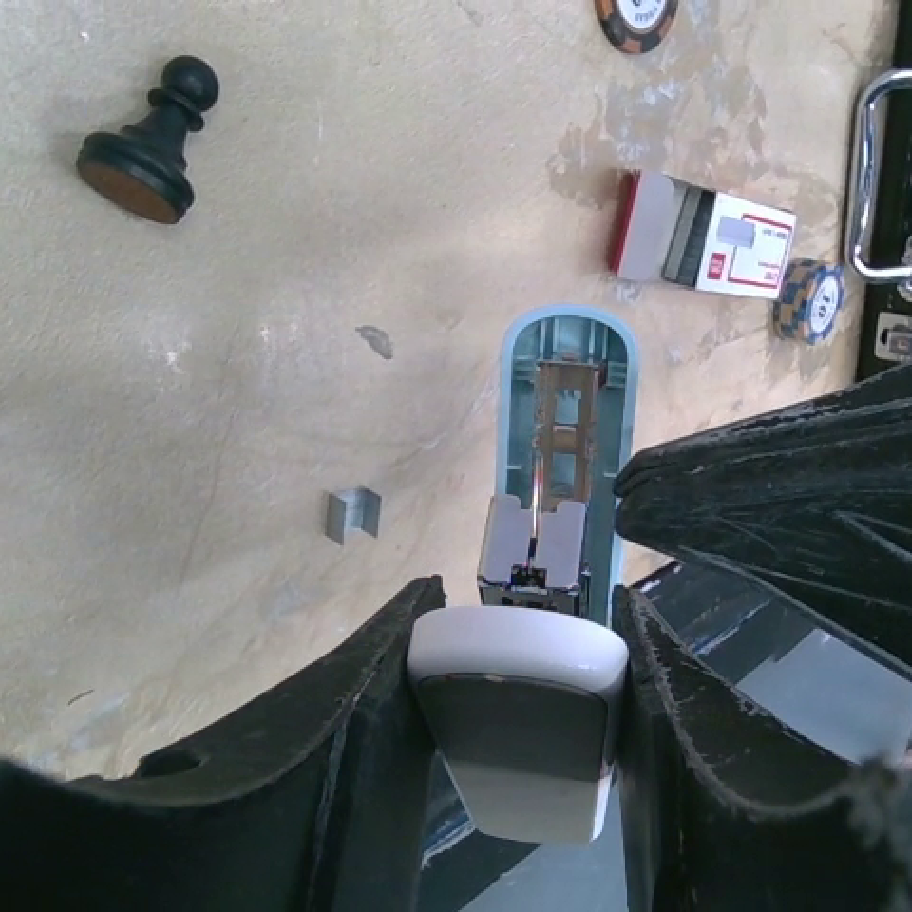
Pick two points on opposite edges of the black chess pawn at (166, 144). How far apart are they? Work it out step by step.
True size: about 3.1 cm
Opposite edges: (111, 201), (217, 94)
Size in pixels = sqrt((217 - 111)^2 + (201 - 94)^2) = 151 px
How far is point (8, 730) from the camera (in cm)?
18.8
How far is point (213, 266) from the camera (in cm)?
18.8
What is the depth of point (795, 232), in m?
0.384
